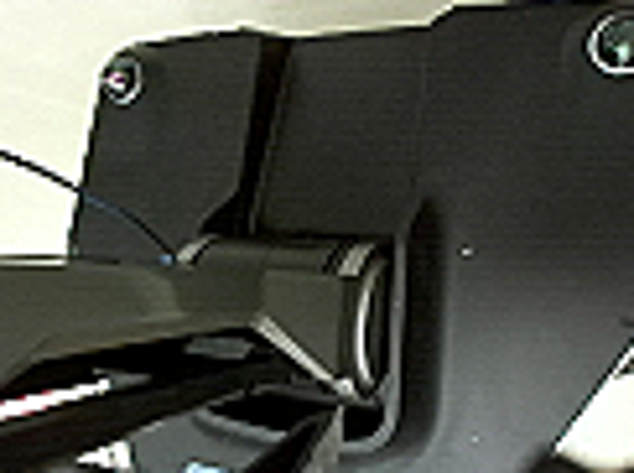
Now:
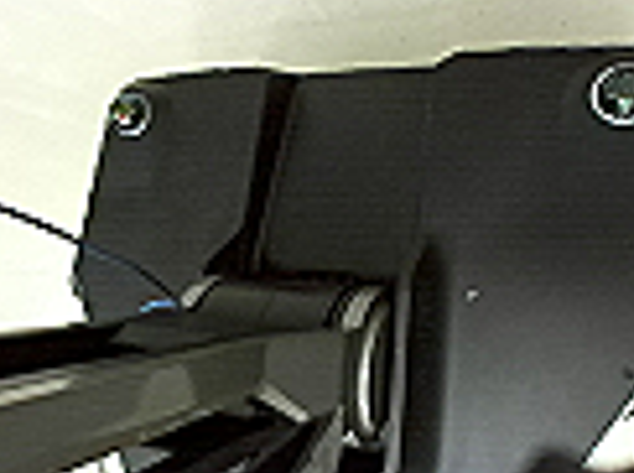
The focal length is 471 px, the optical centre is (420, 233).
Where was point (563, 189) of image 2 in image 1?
[561, 142]
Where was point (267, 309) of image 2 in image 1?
[262, 262]
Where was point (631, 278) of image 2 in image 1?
[629, 229]
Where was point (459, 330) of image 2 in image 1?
[457, 284]
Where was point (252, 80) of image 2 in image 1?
[244, 44]
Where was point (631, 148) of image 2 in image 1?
[630, 96]
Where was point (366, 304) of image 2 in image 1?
[361, 258]
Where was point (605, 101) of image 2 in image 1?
[604, 49]
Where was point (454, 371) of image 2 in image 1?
[452, 325]
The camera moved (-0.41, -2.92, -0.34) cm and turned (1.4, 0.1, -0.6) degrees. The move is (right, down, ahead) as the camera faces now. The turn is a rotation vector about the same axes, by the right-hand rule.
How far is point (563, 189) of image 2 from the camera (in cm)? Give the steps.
Same point in image 1: (561, 142)
Lens distortion: small
Corrected for the turn = (561, 142) rotated by (-1.4, -0.1, 0.6) degrees = (560, 155)
Disparity in y = 155 - 189 = -34 px
Pixels from centre = 155 - 233 = -78 px
Depth = (focal length × move down - pixels from centre × move ahead) / disparity = (471 × (-2.92) - (-78) × (-0.34)) / (-34) = (-1375.32 - 26.52) / (-34) = -1401.84 / (-34) = 41.2 cm
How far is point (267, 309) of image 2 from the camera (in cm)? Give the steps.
Same point in image 1: (262, 262)
Lens distortion: small
Corrected for the turn = (262, 262) rotated by (-1.4, -0.1, 0.6) degrees = (260, 272)
Disparity in y = 272 - 309 = -37 px
Pixels from centre = 272 - 233 = 39 px
Depth = (focal length × move down - pixels from centre × move ahead) / disparity = (471 × (-2.92) - 39 × (-0.34)) / (-37) = (-1375.32 - (-13.26)) / (-37) = -1362.06 / (-37) = 36.8 cm
